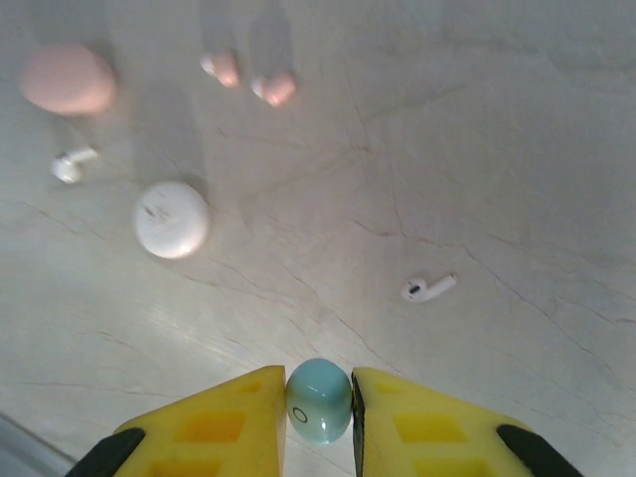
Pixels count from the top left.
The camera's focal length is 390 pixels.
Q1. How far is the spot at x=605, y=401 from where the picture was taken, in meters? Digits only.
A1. 0.214

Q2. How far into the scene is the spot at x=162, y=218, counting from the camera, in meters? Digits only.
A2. 0.244

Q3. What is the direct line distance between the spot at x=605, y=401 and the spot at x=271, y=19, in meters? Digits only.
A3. 0.304

